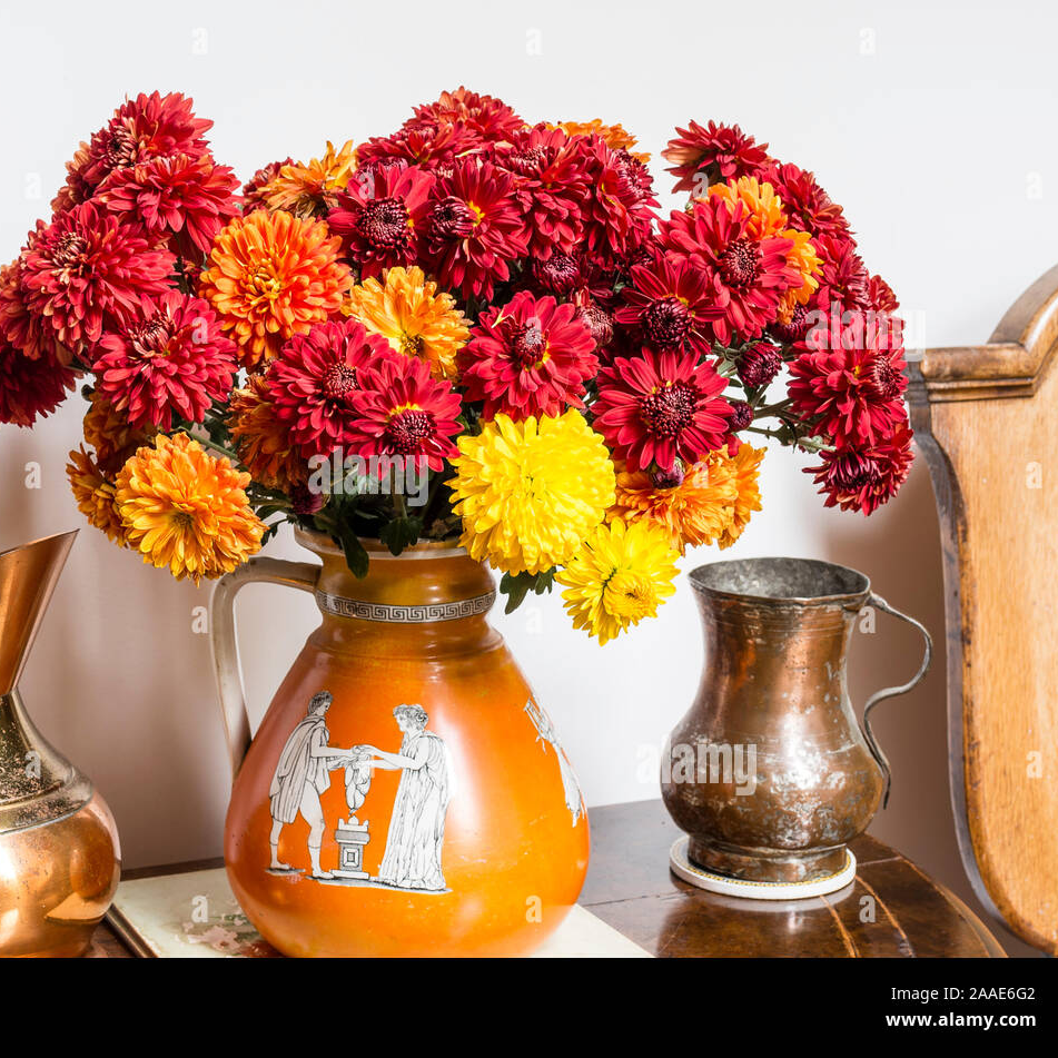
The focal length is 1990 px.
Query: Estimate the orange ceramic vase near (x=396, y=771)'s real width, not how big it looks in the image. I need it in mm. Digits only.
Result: 161
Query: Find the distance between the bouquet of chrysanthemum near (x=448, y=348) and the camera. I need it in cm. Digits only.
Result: 87.3
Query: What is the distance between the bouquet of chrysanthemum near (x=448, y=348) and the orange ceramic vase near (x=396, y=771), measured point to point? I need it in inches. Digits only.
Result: 8.0
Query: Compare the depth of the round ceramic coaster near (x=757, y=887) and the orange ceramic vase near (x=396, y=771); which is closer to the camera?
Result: orange ceramic vase
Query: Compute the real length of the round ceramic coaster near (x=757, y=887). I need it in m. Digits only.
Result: 0.102
